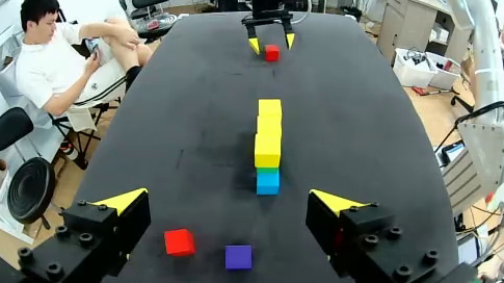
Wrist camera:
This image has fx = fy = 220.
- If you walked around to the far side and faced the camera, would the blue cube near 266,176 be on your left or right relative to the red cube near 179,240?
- Left.
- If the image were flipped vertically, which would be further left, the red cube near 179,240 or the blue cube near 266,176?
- The red cube.
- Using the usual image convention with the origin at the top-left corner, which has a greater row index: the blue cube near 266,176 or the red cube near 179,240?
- The red cube.
